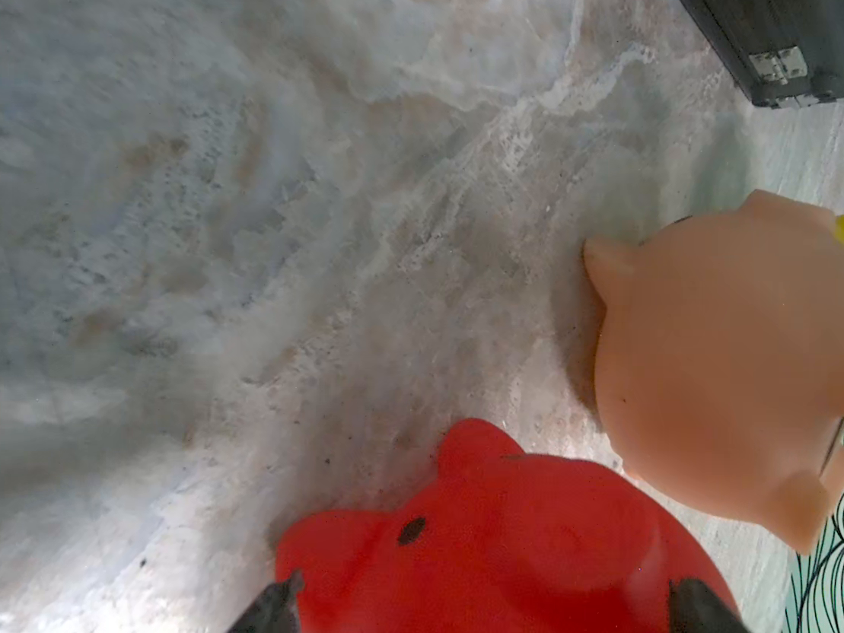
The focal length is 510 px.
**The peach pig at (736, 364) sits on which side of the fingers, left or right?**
right

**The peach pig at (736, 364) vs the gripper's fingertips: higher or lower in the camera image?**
higher

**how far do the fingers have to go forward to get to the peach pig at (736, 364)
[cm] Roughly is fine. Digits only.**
8

